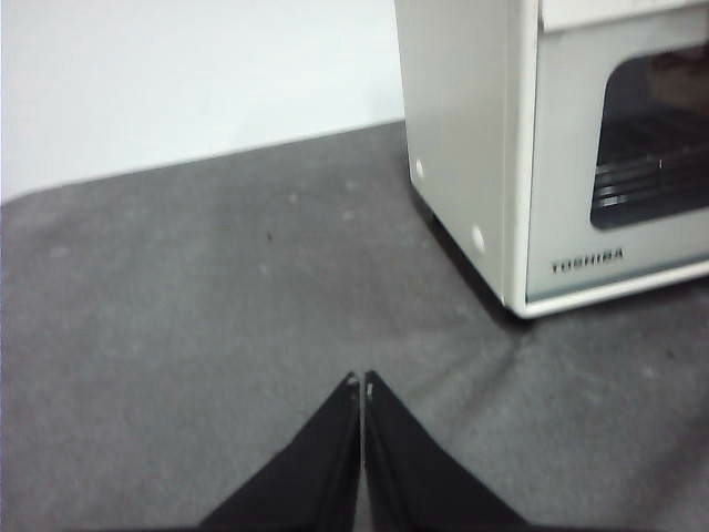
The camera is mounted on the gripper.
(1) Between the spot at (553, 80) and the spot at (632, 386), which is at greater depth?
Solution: The spot at (632, 386)
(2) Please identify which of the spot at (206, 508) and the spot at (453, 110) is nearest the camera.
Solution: The spot at (206, 508)
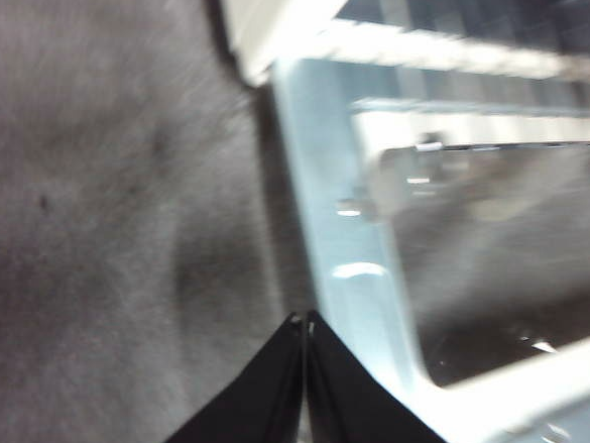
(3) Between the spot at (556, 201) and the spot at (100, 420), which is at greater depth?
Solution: The spot at (556, 201)
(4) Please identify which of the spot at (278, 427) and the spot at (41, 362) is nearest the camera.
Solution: The spot at (278, 427)
